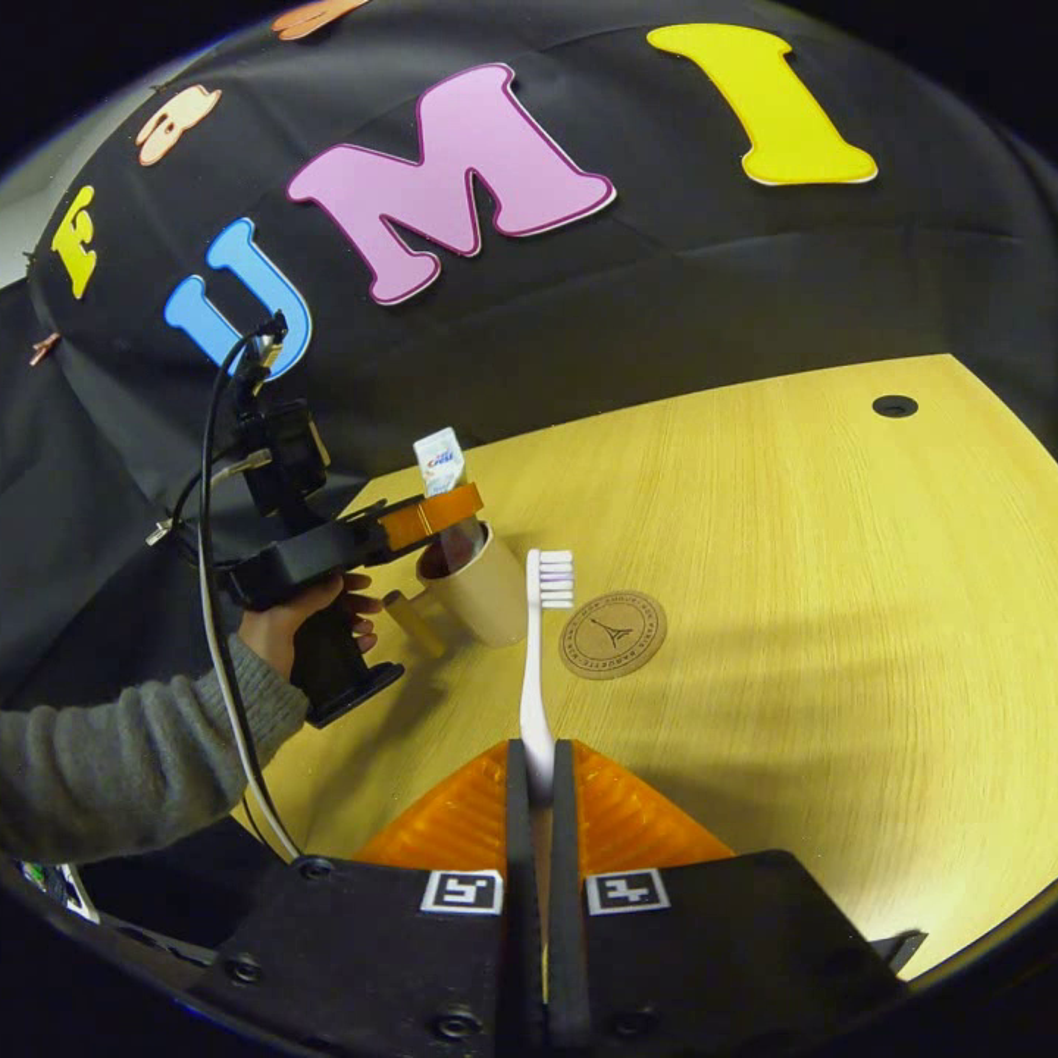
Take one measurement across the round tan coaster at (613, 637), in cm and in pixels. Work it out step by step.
Actual span ≈ 8.4 cm
Opposite edges: (564, 660), (662, 611)
Apparent span = √((662 − 564)² + (660 − 611)²) = 110 px
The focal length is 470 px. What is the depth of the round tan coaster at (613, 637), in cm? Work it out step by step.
Distance = focal length × actual span ÷ apparent span = 470 × 8.4 ÷ 110 = 35.9 cm
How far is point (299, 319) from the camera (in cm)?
59.3
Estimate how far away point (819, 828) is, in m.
0.159
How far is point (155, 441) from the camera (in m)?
0.851
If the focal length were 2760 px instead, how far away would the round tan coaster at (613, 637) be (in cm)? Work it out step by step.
Distance = focal length × actual span ÷ apparent span = 2760 × 8.4 ÷ 110 = 210.8 cm
